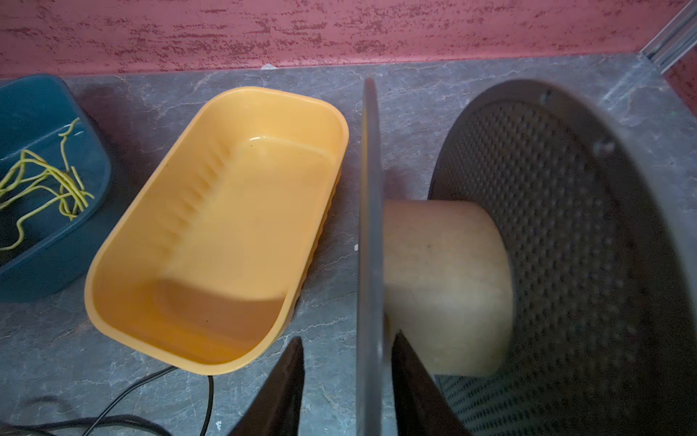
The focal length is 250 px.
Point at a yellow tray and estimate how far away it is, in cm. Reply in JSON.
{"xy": [113, 265], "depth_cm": 20.0}
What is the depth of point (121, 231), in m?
0.205
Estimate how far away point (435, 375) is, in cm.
15.9
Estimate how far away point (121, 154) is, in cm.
32.6
